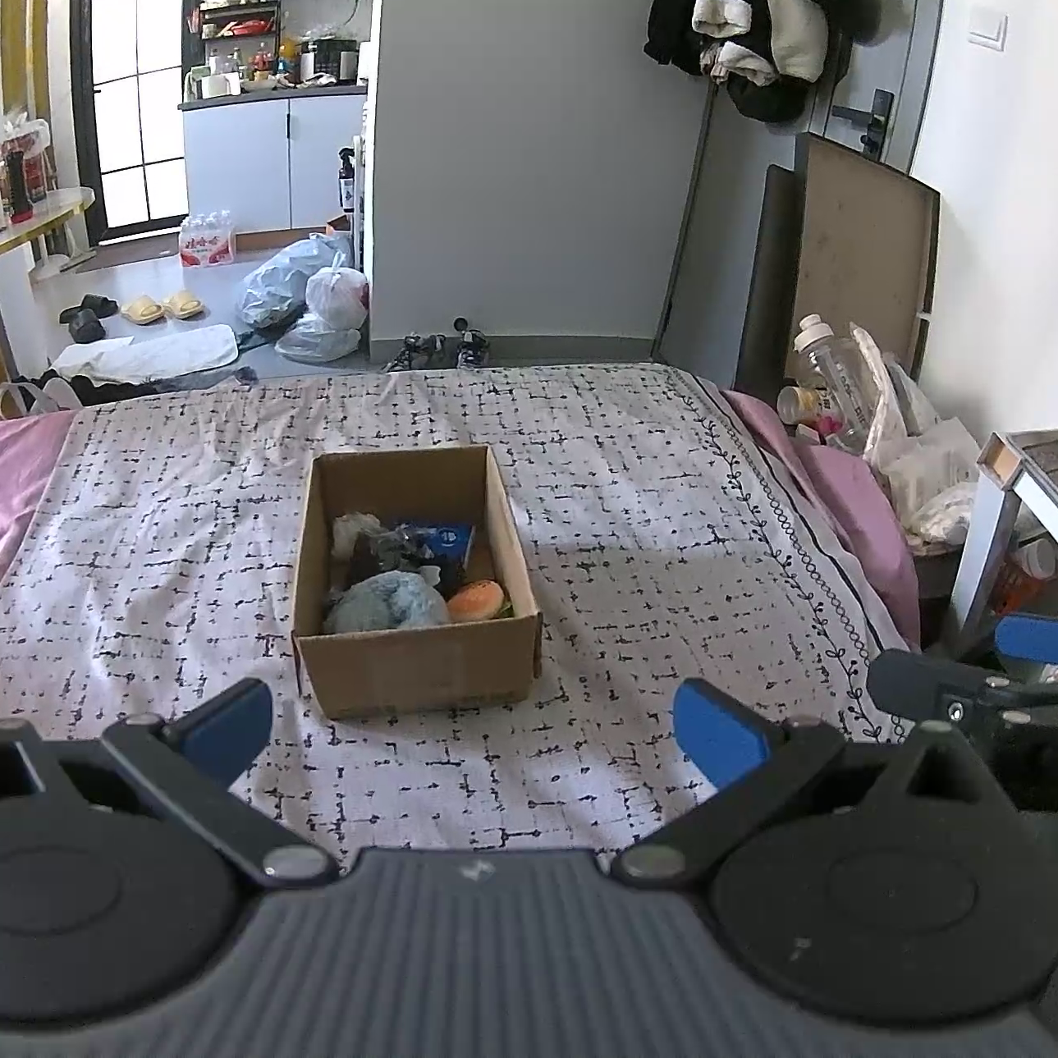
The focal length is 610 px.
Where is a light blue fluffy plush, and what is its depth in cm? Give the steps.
Location: (389, 600)
Opposite edges: (335, 605), (442, 596)
Apparent span = √((442 − 335)² + (605 − 596)²) = 107 px
Actual span ≈ 7.7 cm
Distance from the camera = focal length × actual span ÷ apparent span = 610 × 7.7 ÷ 107 = 43.9 cm
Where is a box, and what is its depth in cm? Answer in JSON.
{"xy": [489, 663], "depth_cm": 38.8}
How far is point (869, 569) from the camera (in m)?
0.598
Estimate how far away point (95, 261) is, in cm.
245.6
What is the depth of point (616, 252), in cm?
163.9
